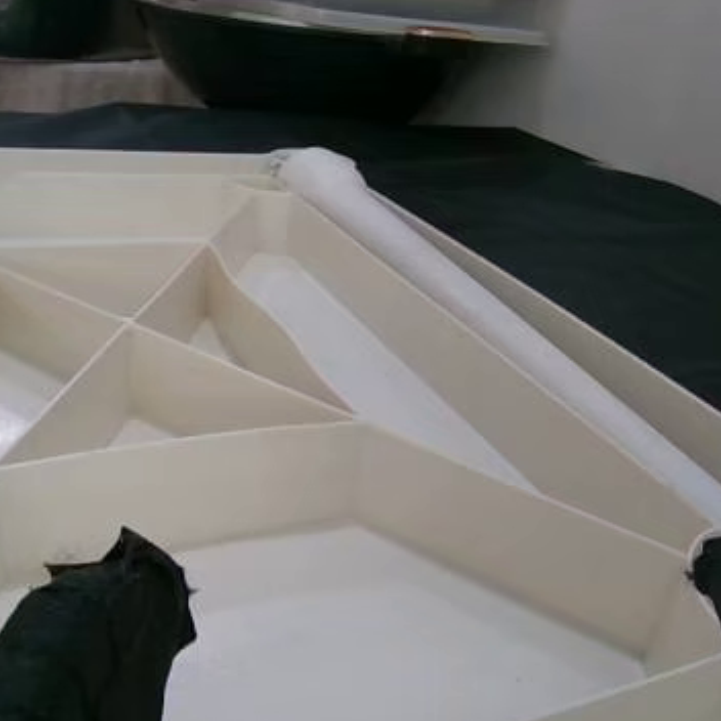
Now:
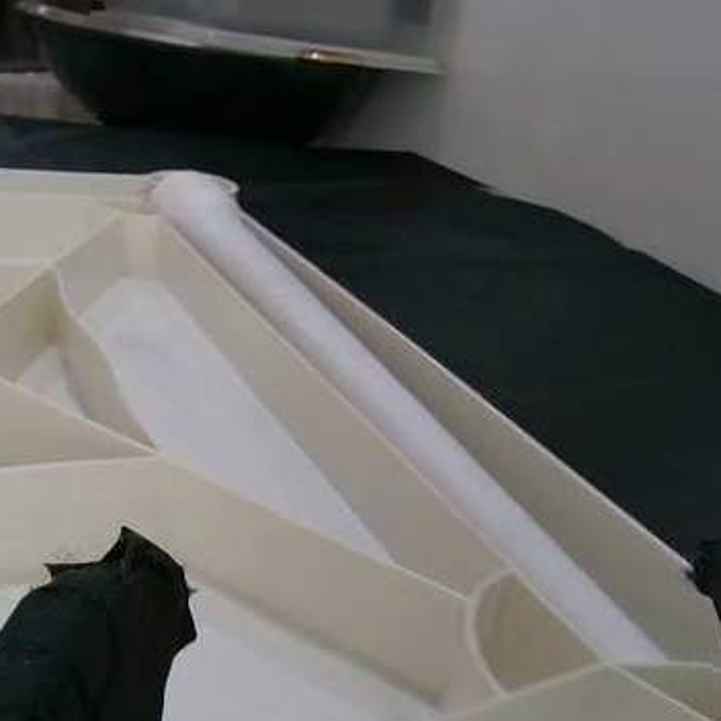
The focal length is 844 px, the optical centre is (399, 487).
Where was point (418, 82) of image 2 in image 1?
[522, 57]
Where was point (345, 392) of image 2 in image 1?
[509, 361]
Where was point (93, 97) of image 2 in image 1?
[200, 81]
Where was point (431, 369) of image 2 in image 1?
[591, 338]
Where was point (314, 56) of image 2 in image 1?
[423, 32]
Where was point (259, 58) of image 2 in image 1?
[366, 36]
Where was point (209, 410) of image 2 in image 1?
[372, 380]
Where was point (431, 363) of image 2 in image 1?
[590, 332]
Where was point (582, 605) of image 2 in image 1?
out of view
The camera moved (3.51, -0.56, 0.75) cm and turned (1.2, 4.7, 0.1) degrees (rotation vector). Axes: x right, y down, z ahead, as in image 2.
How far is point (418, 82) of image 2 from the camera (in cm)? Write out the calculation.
Same point in image 1: (522, 57)
Lens distortion: small
Without the rotation = (522, 57) rotated by (-1.2, -4.7, -0.1) degrees = (450, 82)
Disparity in x = 450 - 418 = 32 px
Pixels from centre = 450 - 399 = 51 px
Depth = (focal length * move right - pixels from centre * move ahead) / disparity = (844 * 3.51 - 51 * 0.75) / 32 = (2962.44 - 38.25) / 32 = 2924.19 / 32 = 91.4 cm
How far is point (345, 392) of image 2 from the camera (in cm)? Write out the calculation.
Same point in image 1: (509, 361)
Lens distortion: small
Without the rotation = (509, 361) rotated by (-1.2, -4.7, -0.1) degrees = (439, 380)
Disparity in x = 439 - 345 = 94 px
Pixels from centre = 439 - 399 = 40 px
Depth = (focal length * move right - pixels from centre * move ahead) / disparity = (844 * 3.51 - 40 * 0.75) / 94 = (2962.44 - 30) / 94 = 2932.44 / 94 = 31.2 cm
